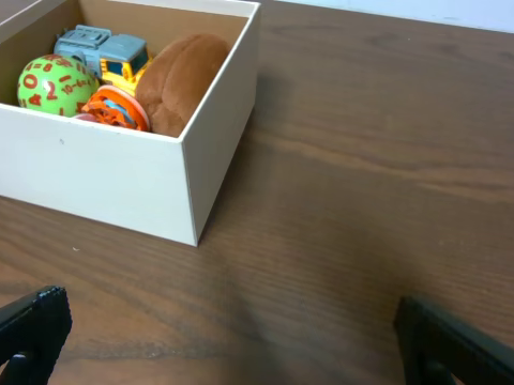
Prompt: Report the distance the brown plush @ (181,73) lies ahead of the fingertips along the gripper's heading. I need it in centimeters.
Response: 20.1 centimeters

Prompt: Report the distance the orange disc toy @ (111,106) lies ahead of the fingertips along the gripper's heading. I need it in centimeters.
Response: 19.2 centimeters

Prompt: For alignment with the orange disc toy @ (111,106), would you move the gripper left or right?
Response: left

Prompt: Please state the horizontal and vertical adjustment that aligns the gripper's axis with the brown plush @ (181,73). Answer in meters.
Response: 0.037 meters left, 0.044 meters up

